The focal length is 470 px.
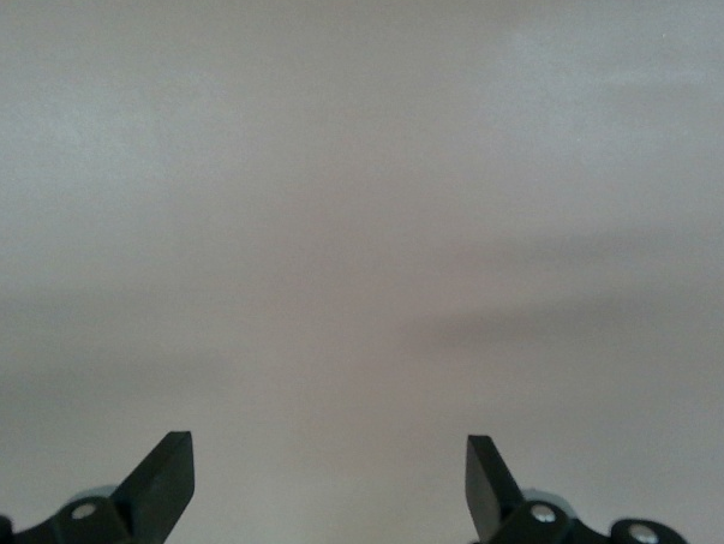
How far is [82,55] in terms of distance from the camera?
43.4 centimetres

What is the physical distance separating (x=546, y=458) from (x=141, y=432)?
1.473 ft

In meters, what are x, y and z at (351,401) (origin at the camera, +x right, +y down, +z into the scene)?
(-0.012, 0.140, 0.499)

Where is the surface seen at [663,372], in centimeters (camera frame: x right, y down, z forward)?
(33.1, 11.1, 50.2)

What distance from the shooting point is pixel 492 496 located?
0.380 ft

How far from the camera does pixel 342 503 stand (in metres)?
0.520

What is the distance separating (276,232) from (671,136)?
40.8cm

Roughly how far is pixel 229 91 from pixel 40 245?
0.802 ft

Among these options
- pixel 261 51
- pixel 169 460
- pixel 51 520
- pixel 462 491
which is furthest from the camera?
pixel 462 491

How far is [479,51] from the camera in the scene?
44.3cm

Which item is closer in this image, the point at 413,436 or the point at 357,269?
the point at 357,269

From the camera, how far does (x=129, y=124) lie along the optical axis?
0.446 m

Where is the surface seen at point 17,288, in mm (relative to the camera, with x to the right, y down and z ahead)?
(-350, 17, 470)

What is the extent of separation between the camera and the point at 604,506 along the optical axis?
20.78 inches

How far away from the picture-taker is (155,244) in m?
0.466

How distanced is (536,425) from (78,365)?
49.6cm

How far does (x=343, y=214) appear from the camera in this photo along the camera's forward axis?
0.466 metres

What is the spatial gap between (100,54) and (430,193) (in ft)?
1.111

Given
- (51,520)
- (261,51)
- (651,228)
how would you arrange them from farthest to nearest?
(651,228)
(261,51)
(51,520)

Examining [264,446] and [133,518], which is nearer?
[133,518]

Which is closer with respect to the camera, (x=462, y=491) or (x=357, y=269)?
(x=357, y=269)

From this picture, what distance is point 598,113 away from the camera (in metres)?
0.456

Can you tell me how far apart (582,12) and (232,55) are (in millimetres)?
336
